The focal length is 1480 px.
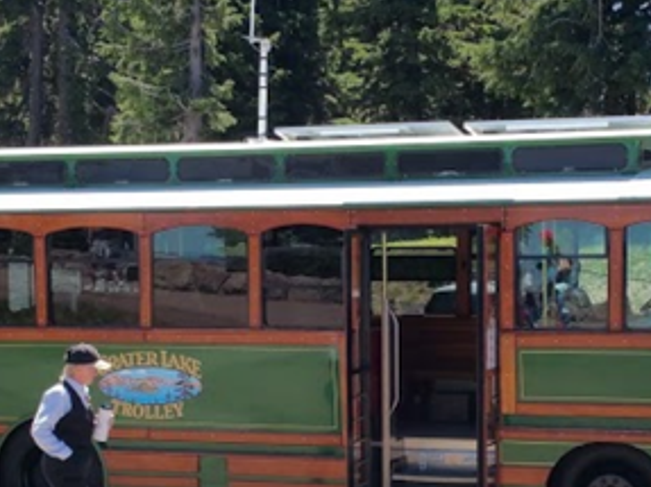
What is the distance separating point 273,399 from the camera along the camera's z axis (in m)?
11.4

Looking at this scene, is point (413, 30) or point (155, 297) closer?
point (155, 297)

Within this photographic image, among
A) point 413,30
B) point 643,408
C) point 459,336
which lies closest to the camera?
point 643,408

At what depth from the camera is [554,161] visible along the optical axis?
11.0 meters

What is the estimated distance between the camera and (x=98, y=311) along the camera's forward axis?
1203cm

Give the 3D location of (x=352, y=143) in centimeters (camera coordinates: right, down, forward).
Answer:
(22, -78, 1161)

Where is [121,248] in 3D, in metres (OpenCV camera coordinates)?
(-1.60, 0.04, 11.94)

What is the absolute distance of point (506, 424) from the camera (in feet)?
34.8

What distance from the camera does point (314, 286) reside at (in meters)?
11.3

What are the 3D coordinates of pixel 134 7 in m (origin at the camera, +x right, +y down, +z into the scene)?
(-5.79, -7.24, 46.52)

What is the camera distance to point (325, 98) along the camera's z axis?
171ft

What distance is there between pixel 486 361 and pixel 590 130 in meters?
2.04

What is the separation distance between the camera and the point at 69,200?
12.1 meters

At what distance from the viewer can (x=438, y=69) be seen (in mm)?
44954

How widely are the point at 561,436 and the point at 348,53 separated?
137ft

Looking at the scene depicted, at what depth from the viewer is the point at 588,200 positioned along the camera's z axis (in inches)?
409

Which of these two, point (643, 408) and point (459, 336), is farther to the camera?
point (459, 336)

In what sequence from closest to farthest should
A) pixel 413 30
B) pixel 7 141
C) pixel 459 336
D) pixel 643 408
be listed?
1. pixel 643 408
2. pixel 459 336
3. pixel 413 30
4. pixel 7 141

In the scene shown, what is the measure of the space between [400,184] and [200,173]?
1718 mm

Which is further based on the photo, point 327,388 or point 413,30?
point 413,30

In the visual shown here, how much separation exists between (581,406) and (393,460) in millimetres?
1696

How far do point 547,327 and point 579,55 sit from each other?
25.9 metres

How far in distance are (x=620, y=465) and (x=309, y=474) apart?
2380 millimetres
